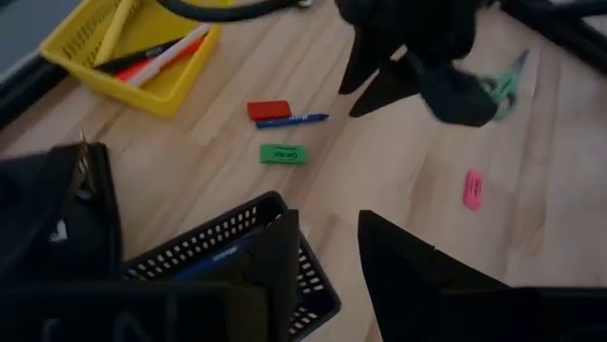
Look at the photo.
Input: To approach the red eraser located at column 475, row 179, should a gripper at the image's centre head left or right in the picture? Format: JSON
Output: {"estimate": "right"}
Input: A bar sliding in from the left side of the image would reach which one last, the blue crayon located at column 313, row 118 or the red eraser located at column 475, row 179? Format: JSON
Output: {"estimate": "the red eraser"}
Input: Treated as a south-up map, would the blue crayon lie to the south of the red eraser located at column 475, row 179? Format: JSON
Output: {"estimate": "yes"}
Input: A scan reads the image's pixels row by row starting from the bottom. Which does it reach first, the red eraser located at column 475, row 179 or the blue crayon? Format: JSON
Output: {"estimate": "the red eraser"}
